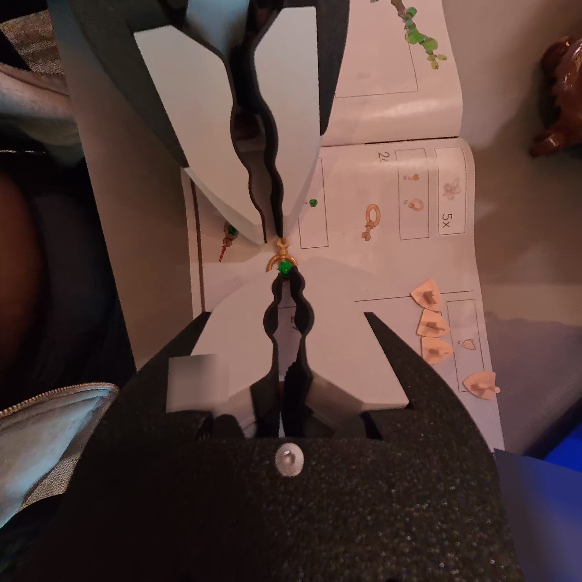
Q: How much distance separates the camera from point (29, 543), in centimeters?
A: Looks like 17.8 cm.
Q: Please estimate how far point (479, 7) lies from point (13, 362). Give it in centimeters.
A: Roughly 41.0 cm in a straight line.
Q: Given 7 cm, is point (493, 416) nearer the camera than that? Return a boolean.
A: false
